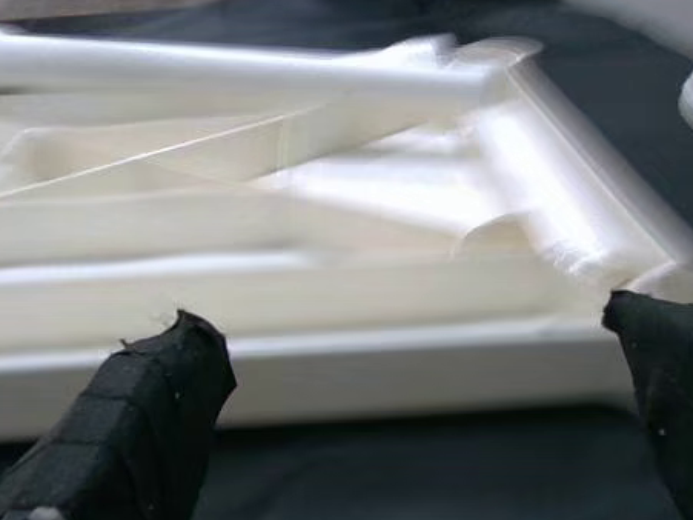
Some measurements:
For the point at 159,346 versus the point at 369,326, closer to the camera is the point at 159,346.
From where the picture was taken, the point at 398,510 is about seventeen centimetres away.
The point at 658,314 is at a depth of nine centimetres.
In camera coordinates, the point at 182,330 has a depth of nine centimetres.
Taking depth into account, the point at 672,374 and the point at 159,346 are seven centimetres apart.
